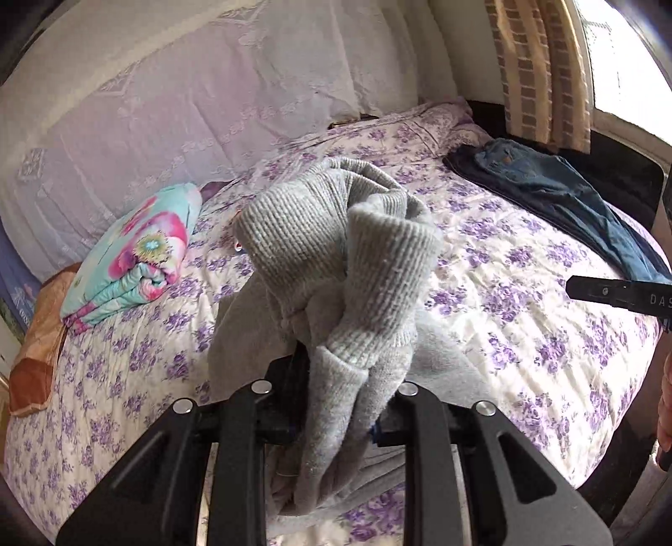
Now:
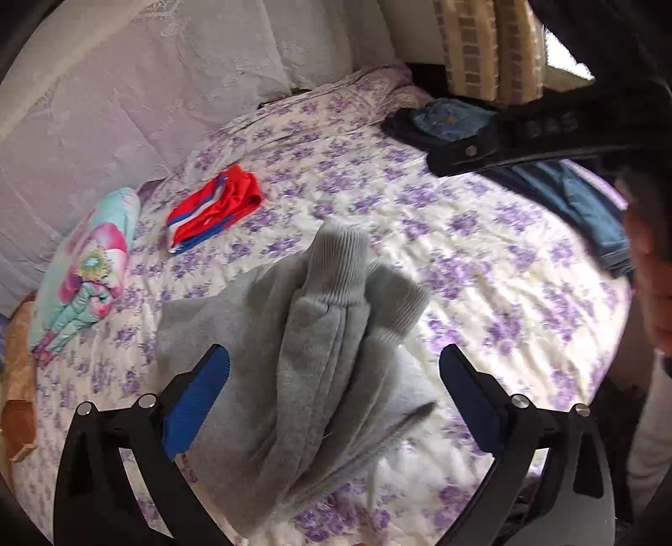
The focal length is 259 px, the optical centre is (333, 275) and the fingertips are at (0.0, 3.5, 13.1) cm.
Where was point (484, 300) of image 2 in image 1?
[536, 325]
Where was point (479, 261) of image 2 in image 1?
[533, 291]
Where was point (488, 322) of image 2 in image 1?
[538, 344]
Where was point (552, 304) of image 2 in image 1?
[592, 333]
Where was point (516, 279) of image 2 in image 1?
[563, 309]
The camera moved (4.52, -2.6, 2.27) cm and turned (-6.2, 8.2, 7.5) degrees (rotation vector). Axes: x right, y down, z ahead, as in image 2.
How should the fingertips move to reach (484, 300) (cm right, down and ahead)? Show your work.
Match in image 1: (536, 325)
Lens distortion: too large to triangulate
Estimated depth ≈ 25.3 cm
Right of the camera ≈ 16.9 cm
Down from the camera ≈ 2.8 cm
From the fingertips = (right, down, depth) − fingertips = (16.9, 2.8, 25.3) − (0.0, 3.5, 13.1) = (16.9, -0.7, 12.2) cm
Between the fingers? no
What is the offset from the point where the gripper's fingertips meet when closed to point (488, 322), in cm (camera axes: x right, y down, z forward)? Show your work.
Match in image 1: (538, 344)
Lens distortion: too large to triangulate
Estimated depth ≈ 23.6 cm
Right of the camera ≈ 16.3 cm
Down from the camera ≈ 5.0 cm
From the fingertips = (right, down, depth) − fingertips = (16.3, 5.0, 23.6) − (0.0, 3.5, 13.1) = (16.3, 1.5, 10.5) cm
Between the fingers? no
